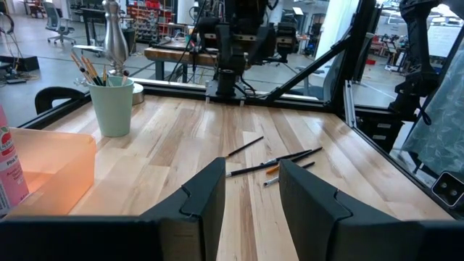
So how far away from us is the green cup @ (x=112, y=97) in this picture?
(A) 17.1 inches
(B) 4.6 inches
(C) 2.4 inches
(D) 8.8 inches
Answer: (A)
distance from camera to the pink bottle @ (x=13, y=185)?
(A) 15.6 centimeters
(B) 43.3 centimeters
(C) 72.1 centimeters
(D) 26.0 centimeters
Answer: (D)
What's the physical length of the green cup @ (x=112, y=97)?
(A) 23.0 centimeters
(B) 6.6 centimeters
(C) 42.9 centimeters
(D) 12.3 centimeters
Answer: (D)
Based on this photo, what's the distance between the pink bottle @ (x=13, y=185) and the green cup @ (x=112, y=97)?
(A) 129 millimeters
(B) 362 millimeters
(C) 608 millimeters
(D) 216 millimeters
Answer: (D)
